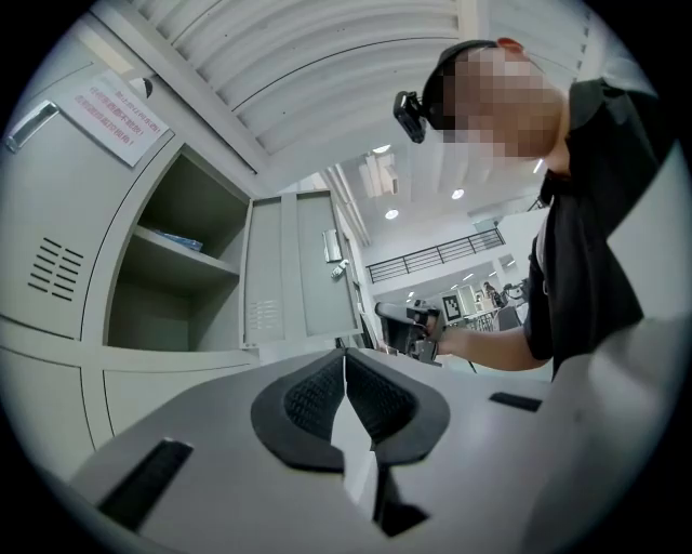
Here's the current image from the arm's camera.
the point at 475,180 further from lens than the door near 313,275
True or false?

true

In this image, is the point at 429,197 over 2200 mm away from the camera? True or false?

true

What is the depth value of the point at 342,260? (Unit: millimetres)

390 mm

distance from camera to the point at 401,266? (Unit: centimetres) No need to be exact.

635 cm

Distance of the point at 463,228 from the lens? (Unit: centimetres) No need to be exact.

572 cm

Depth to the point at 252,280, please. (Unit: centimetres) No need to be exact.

37 cm

